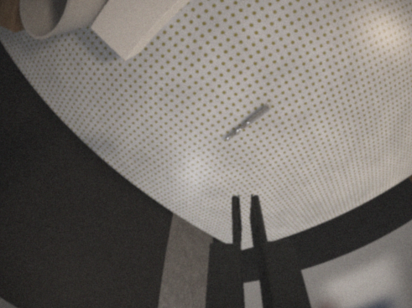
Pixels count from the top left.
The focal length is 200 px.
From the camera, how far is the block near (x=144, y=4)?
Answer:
Close to 117 mm.
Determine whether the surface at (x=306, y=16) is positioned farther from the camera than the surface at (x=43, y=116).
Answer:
No.
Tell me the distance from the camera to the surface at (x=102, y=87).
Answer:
Close to 204 mm.
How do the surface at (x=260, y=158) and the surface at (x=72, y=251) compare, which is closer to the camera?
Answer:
The surface at (x=260, y=158) is nearer the lens.
